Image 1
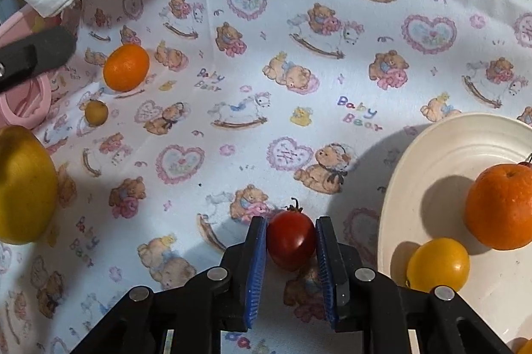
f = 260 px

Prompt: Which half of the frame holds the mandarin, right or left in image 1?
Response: right

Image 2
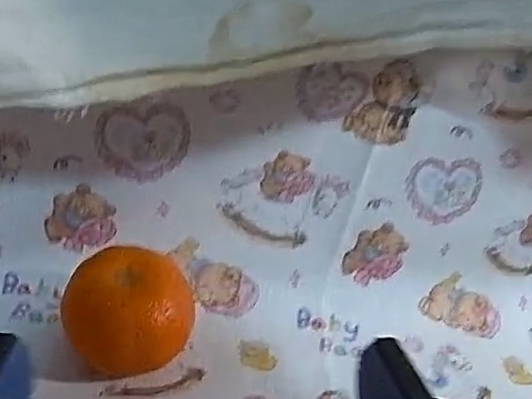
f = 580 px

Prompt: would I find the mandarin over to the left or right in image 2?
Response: left

